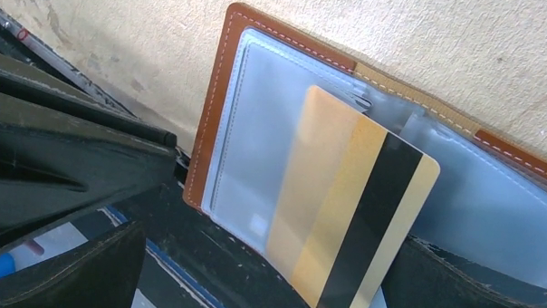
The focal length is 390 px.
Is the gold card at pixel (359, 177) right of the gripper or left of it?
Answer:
right
